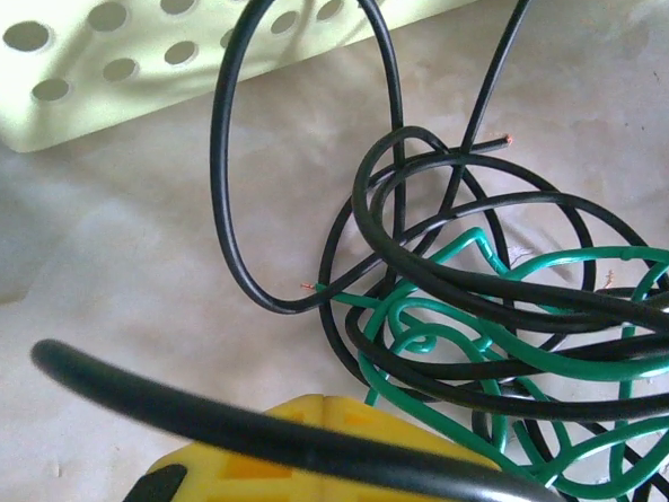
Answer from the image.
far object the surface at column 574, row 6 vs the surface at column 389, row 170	surface at column 574, row 6
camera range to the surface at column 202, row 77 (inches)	5
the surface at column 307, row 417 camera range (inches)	3
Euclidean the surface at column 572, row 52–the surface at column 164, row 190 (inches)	7
